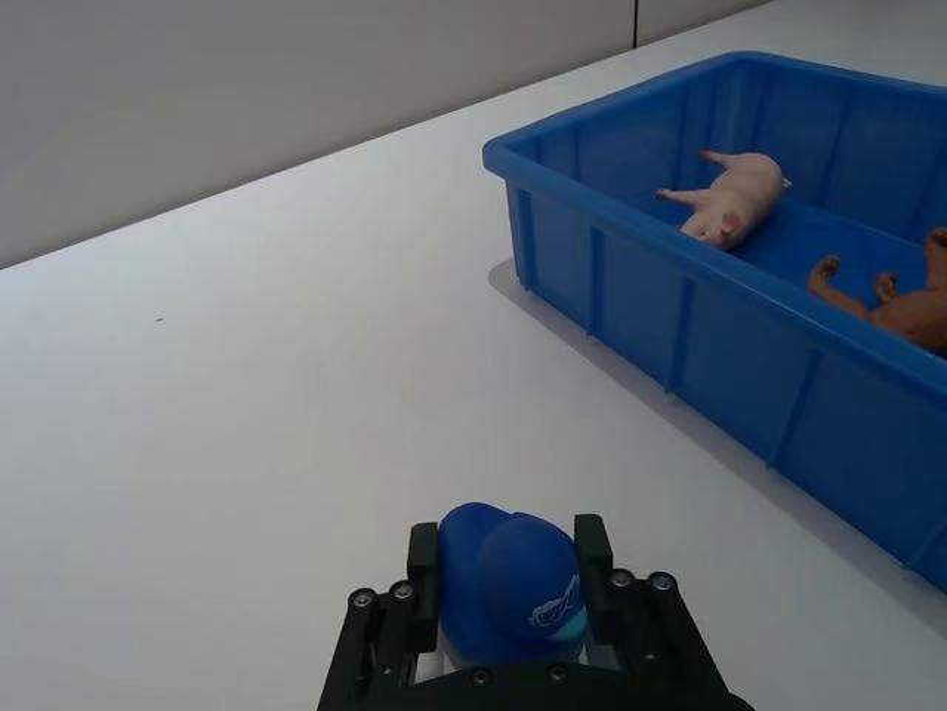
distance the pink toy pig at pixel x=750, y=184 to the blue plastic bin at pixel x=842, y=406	15.9 cm
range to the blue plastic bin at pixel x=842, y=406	16.1 cm
